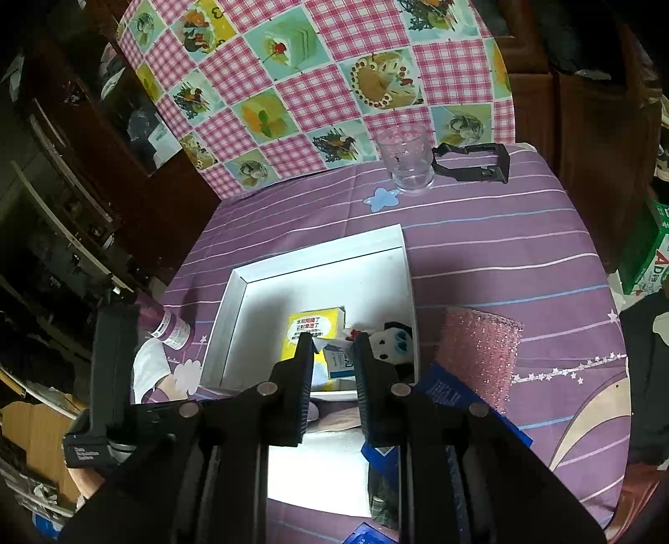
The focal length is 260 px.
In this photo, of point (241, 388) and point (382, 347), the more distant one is point (241, 388).
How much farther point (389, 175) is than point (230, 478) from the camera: 15.9 in.
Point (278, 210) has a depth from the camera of 21.2 in.
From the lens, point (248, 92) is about 15.2 in away.
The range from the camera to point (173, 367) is 15.0 in.
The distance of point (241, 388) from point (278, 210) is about 14.8 in.
